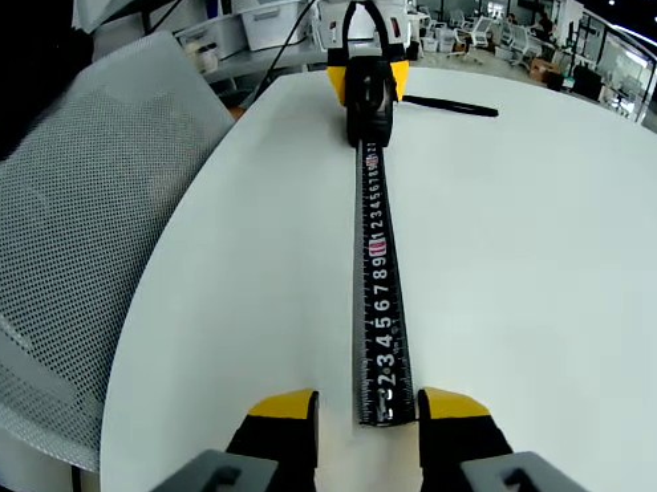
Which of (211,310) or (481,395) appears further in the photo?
(211,310)

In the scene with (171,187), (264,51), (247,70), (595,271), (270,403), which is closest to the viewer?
(270,403)

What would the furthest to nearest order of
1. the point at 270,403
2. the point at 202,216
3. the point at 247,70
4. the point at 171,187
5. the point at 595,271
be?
the point at 247,70 > the point at 171,187 > the point at 202,216 > the point at 595,271 > the point at 270,403

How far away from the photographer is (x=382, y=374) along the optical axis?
118 mm

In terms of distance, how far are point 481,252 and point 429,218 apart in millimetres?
46

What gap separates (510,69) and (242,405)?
16.061 feet

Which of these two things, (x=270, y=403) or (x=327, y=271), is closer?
(x=270, y=403)

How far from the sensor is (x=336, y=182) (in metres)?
0.235

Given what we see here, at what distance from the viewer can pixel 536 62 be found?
106.70 inches

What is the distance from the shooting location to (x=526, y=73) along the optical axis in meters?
2.996

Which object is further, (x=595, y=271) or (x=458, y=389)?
(x=595, y=271)

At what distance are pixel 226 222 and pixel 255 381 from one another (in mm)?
132

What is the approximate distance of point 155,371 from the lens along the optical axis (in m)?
0.144

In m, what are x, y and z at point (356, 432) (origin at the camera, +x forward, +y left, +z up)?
(0.113, -0.010, -0.089)

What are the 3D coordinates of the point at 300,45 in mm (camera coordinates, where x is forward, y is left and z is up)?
(1000, 155, 868)

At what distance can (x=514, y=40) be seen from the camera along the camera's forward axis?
9.669 ft

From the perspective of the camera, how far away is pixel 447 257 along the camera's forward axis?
0.559 ft

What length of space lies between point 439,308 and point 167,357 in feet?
0.563

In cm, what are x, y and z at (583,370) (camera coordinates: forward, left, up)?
(10.2, -14.7, -7.3)

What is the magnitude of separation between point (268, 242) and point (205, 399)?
11.5 centimetres

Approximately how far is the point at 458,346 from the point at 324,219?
0.127 meters

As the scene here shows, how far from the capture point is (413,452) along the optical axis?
0.332 feet

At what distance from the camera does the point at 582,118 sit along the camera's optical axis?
33.4 centimetres
